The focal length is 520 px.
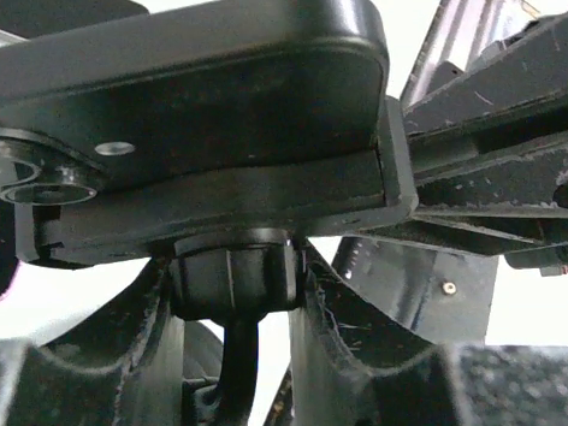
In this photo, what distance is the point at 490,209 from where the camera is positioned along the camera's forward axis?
12.3 centimetres

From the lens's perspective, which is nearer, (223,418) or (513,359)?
(513,359)

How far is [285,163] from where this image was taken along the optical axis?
9.6 centimetres

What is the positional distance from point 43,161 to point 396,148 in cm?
6.2

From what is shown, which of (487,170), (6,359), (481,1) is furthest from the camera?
(481,1)

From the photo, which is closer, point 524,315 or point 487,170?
point 487,170

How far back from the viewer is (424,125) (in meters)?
0.128

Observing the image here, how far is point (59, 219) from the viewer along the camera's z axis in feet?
0.341

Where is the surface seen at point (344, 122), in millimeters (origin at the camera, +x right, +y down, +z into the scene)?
(10, -15, 83)

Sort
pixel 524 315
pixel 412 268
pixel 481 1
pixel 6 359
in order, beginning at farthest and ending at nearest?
pixel 481 1, pixel 524 315, pixel 412 268, pixel 6 359

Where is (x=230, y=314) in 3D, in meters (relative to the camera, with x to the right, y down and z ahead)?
(-0.011, 0.020, 0.103)

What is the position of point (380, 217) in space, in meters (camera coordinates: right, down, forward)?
(0.019, 0.001, 0.104)

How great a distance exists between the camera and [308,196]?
0.096 metres

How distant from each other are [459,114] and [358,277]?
9.96 inches

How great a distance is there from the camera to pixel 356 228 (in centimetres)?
11.4

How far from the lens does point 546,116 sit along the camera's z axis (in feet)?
0.377

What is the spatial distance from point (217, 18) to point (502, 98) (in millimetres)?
80

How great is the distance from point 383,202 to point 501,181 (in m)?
0.040

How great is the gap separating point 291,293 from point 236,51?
0.185 ft

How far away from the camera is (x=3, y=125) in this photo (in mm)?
68

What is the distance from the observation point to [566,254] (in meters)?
0.151

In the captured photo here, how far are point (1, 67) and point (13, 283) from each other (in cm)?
24.0

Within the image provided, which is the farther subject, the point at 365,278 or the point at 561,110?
the point at 365,278
